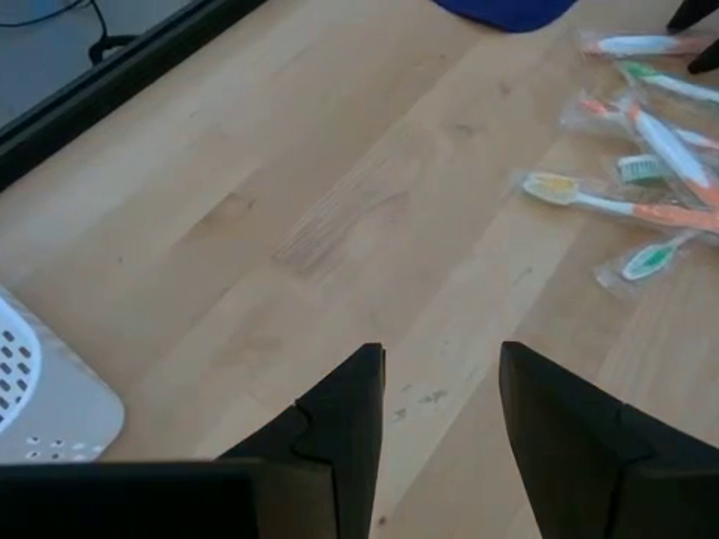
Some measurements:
Is point x=447, y=253 nearer to the point the photo was taken from than point x=548, y=384? True or false?
Answer:
false
Give me the depth of point x=390, y=135. I need it in centimeters. Just the number.
Answer:
32.3
Check which of point x=246, y=237 and point x=465, y=517 is farther from the camera.
Answer:
point x=246, y=237
What is the distance between the camera and point x=270, y=147? I need it in centimeters. Just the number.
Answer:
32.3
If I'm looking through this camera, how far away is point x=394, y=484? I need it in centimeters. Just the number.
Answer:
22.6
